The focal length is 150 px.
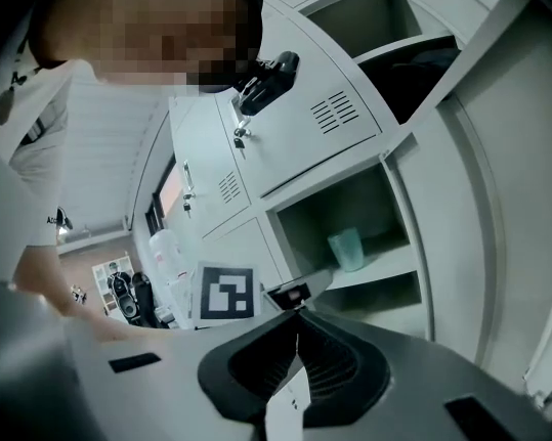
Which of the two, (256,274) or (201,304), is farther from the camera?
(256,274)

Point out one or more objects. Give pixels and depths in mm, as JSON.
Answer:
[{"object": "cup", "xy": [347, 247], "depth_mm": 330}]

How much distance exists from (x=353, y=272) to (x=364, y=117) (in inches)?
12.45

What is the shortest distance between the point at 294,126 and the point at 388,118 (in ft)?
0.535

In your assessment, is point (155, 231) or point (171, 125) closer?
point (171, 125)

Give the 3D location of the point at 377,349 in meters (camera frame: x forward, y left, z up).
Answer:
(0.046, -0.043, -0.056)

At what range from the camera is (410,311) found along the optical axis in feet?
0.999

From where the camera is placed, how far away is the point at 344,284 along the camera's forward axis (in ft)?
1.012

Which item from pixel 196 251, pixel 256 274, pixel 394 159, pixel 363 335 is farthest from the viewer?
pixel 196 251

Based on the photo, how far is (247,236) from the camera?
1.248ft

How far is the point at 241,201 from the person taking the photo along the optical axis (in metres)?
0.376

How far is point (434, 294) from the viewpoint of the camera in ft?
0.526

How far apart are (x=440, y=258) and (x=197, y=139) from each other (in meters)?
0.648

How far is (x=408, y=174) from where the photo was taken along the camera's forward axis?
0.164m

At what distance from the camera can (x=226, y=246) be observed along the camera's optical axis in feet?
1.423

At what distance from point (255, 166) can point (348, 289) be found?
1.769 feet

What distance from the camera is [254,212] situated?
1.166ft

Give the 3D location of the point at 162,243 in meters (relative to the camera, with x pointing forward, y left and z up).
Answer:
(1.278, 1.047, -0.185)
